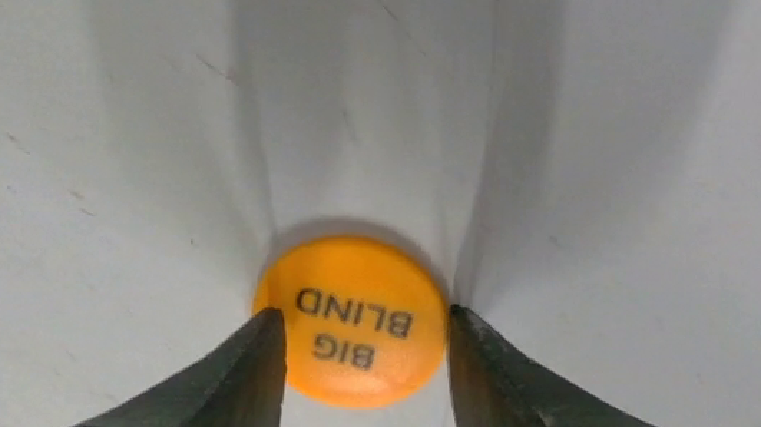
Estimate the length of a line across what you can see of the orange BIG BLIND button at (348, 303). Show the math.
Real span ≈ 4.4 cm
Opposite edges: (317, 240), (396, 401)
Span in pixels = sqrt((396 - 317)^2 + (401 - 240)^2) = 179 px
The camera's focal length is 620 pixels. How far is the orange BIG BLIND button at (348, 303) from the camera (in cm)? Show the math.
Distance = focal length * real span / span in pixels = 620 * 4.4 / 179 = 15.2 cm
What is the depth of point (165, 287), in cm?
15.4
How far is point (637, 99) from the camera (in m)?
0.12
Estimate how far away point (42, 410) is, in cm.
17.9
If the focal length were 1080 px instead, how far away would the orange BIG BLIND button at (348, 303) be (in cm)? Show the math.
Distance = focal length * real span / span in pixels = 1080 * 4.4 / 179 = 26.5 cm
